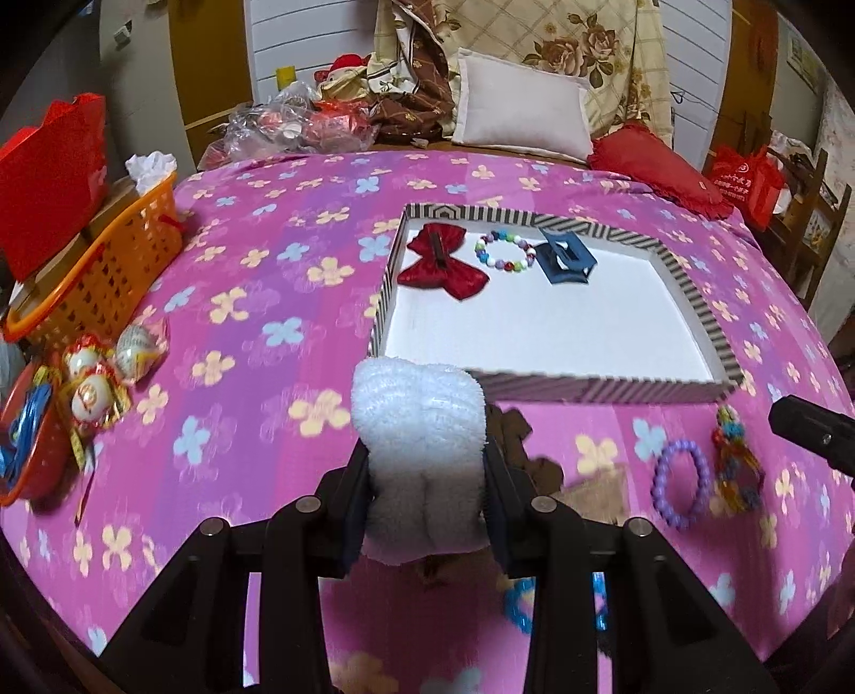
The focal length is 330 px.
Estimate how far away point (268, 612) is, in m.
0.042
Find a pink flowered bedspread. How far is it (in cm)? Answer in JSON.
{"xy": [268, 299], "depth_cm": 28.8}
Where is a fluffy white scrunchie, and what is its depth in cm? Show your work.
Location: (420, 420)
Edge pixels: (369, 462), (481, 455)
Size in pixels = √((481 - 369)² + (462 - 455)²) = 112 px
True size ≈ 3.6 cm
Depth = focal length × true size / size in pixels = 330 × 3.6 / 112 = 10.6 cm
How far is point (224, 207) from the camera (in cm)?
42.9
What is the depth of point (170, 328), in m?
0.267
